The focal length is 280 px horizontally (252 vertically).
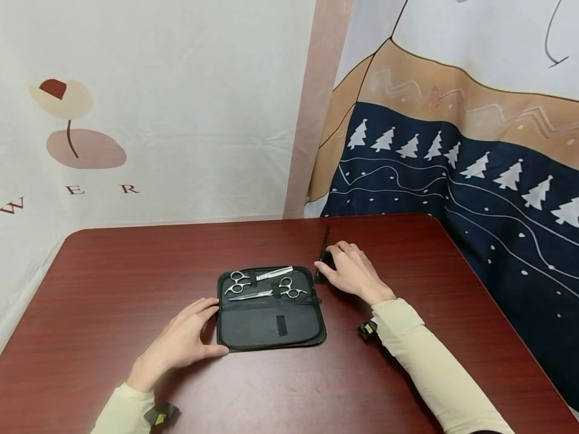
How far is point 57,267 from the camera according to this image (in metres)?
0.63

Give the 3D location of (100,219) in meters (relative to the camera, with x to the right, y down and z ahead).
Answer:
(-0.493, 0.008, 0.700)

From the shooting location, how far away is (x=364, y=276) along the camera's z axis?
55.3 cm

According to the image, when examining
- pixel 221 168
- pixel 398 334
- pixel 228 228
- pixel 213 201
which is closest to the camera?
pixel 398 334

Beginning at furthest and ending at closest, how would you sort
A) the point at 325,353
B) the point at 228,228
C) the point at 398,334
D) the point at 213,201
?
1. the point at 228,228
2. the point at 213,201
3. the point at 325,353
4. the point at 398,334

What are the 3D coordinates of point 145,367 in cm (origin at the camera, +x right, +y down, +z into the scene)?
(-21.6, 25.2, 41.0)

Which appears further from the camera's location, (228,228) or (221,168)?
(228,228)

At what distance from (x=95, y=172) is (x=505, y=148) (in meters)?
0.84

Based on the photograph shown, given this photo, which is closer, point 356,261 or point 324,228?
point 356,261

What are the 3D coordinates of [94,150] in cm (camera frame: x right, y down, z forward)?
(-39.2, -14.9, 53.9)

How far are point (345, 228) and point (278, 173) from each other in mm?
264

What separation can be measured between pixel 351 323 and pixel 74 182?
0.69 metres

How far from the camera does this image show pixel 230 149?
57.4 centimetres

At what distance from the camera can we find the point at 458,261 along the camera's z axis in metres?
0.72

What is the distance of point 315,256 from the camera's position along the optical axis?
0.70 metres

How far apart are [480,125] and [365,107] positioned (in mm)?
215

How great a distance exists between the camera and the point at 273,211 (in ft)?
2.47

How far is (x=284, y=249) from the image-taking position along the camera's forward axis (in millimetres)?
719

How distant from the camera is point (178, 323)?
477 millimetres

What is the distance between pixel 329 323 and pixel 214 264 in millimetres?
293

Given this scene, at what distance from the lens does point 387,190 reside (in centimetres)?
76.2

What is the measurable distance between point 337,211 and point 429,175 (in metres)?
0.24

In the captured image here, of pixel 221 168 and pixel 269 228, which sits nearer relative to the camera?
pixel 221 168
